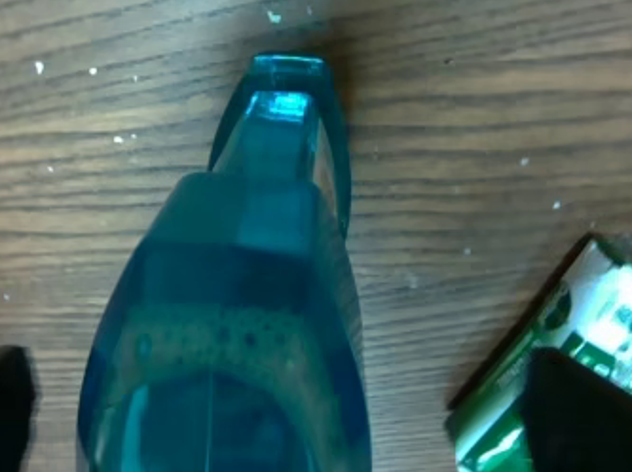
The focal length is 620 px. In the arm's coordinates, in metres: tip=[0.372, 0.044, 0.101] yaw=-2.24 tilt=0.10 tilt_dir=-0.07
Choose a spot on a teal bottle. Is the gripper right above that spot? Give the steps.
Teal bottle: at (224, 417)
Going straight down, the gripper lands at: (289, 152)
Gap right in the image: about -0.003 m
Gap up in the image: about 0.015 m, after correcting for the viewing angle (in raw pixels, the point is below the landing spot)
Image right, in the arm's axes = (cos(yaw), sin(yaw)) = (cos(-2.24), sin(-2.24)) = (-0.620, -0.784)
Image up, in the arm's axes = (-sin(yaw), cos(yaw)) = (0.784, -0.620)
Move = gap right * image right + gap up * image up = -0.003 * (-0.620, -0.784) + 0.015 * (0.784, -0.620) = (0.014, -0.007) m
Goal = tip + move = (0.372, 0.044) + (0.014, -0.007) = (0.386, 0.037) m
Distance to move = sqrt(0.014^2 + (-0.007)^2) = 0.016 m
Lined up (within 0.02 m)? 0.016 < 0.02, so yes
